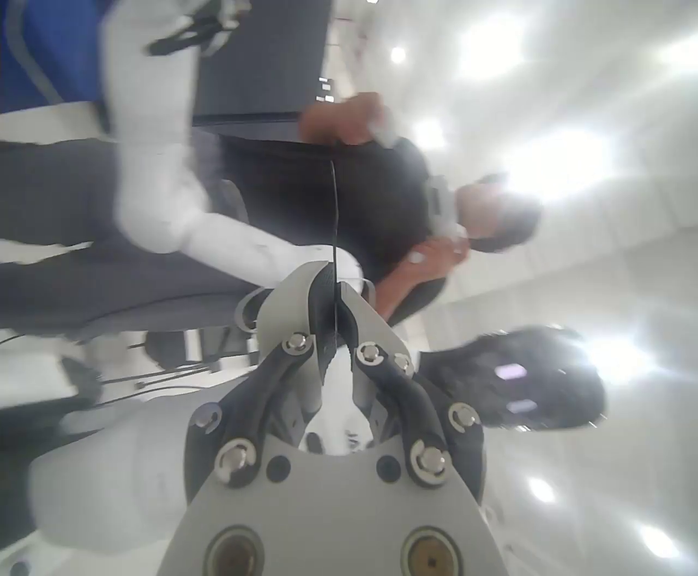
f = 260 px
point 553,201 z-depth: 306 cm
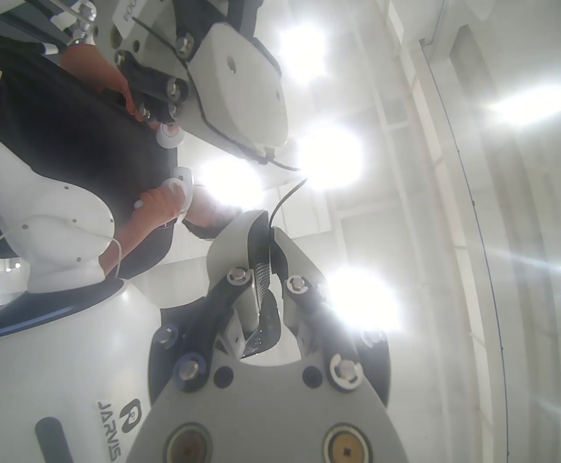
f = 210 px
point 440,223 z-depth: 382 cm
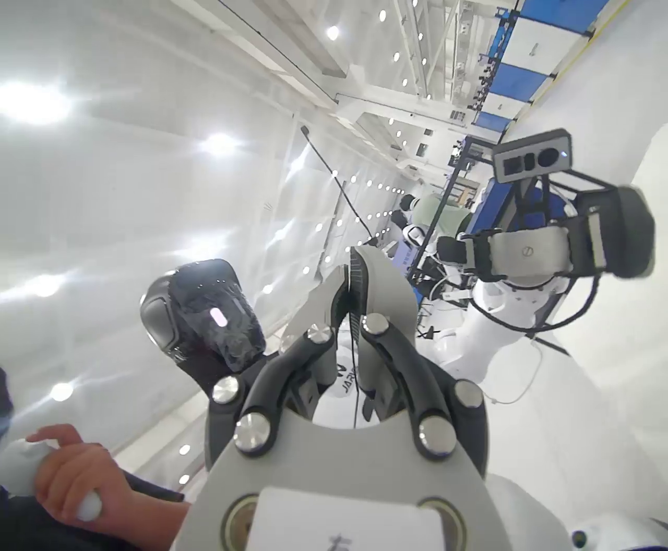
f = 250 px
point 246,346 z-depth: 47 cm
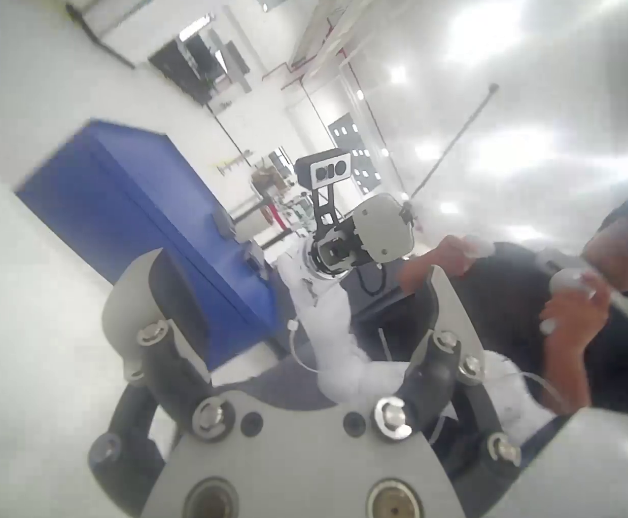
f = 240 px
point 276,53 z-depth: 605 cm
